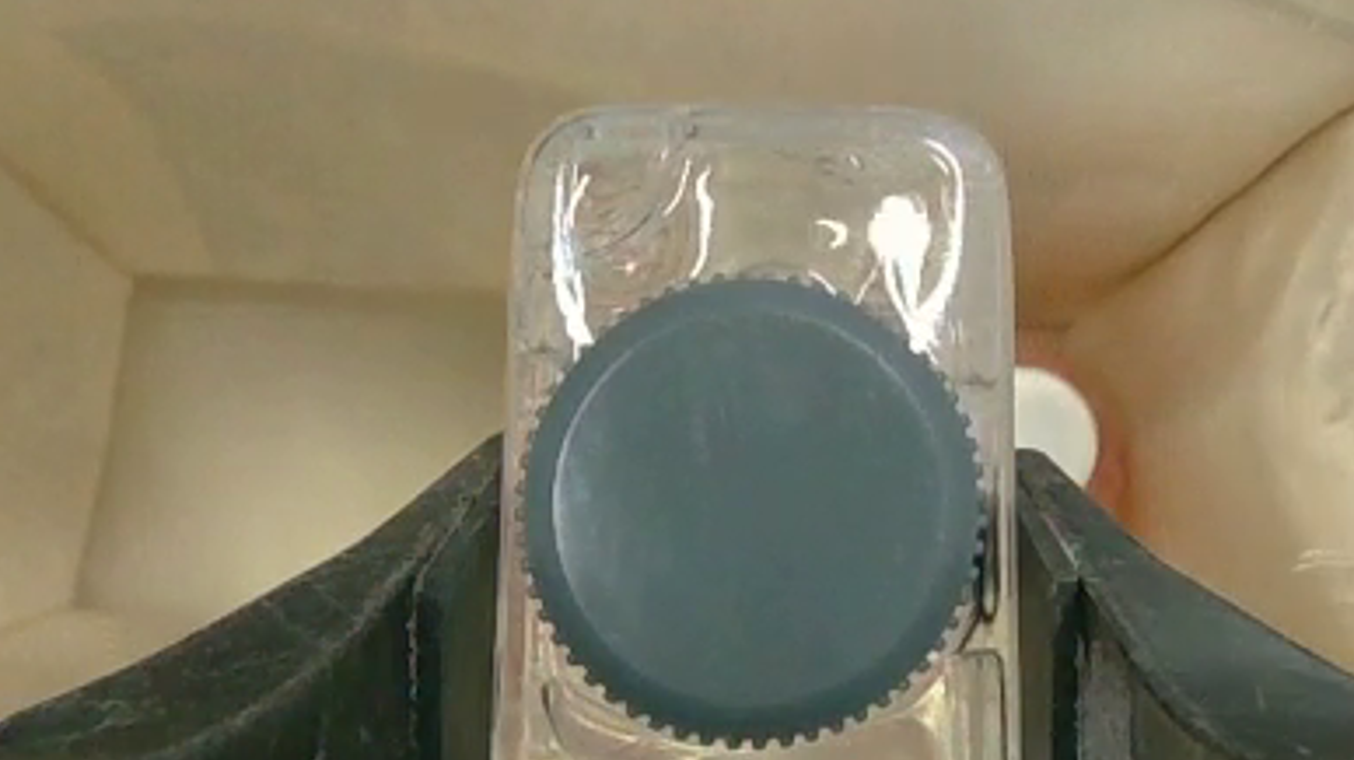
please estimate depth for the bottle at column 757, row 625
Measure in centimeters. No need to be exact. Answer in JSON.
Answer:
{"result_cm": 10}
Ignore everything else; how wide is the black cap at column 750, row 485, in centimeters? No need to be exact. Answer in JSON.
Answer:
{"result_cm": 3}
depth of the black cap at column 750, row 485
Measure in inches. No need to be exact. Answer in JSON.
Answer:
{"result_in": 4}
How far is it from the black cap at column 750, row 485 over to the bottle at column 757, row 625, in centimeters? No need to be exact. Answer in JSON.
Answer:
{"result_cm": 1}
